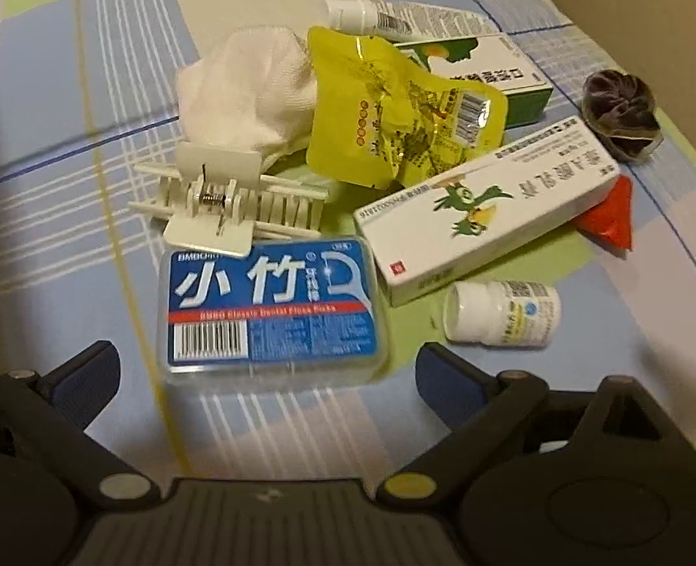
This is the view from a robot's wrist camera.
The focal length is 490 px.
Q1. Can you tell how far the small white bottle at (503, 315) is from the camera in inches?
A1. 7.2 in

Q2. Which is the far one, the blue dental floss box at (271, 315) or the yellow pouch at (404, 117)?
A2. the yellow pouch

Q3. Find the distance between pixel (470, 78) and the camera. Answer in inches.
A3. 9.3 in

Q4. Give the depth of the red packet at (611, 220) relative to the camera. Answer in inches.
A4. 8.7 in

Q5. How far does the blue dental floss box at (271, 315) sit from the long white medicine box at (483, 213) in inches?
A5. 3.7 in

